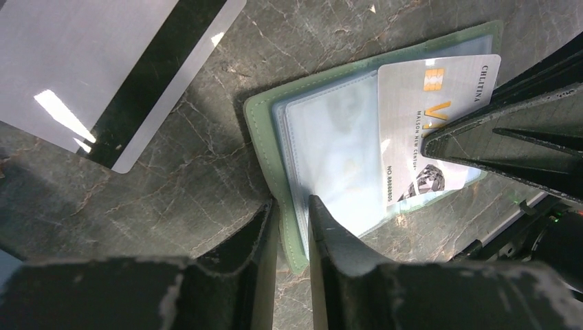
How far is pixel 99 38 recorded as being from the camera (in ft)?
0.33

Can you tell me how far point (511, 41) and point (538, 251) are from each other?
0.20m

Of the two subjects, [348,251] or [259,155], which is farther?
[259,155]

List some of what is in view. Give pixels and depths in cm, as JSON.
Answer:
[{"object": "card holder", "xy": [323, 151], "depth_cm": 14.9}]

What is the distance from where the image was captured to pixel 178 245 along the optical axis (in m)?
0.14

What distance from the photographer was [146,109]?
11.3 centimetres

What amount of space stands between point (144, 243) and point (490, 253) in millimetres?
283

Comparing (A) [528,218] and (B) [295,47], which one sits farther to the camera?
(A) [528,218]

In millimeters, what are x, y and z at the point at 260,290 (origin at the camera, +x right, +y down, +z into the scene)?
(-8, 27, 65)

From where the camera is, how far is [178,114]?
119mm

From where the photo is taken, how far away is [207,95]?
4.77 inches

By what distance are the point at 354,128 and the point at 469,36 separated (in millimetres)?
90

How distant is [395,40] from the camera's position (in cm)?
14.9

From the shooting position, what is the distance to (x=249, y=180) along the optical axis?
144 mm

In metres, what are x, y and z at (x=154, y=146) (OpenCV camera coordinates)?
(-0.057, -0.008, 0.120)

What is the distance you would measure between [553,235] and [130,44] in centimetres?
35.3

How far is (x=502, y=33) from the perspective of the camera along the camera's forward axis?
0.587ft
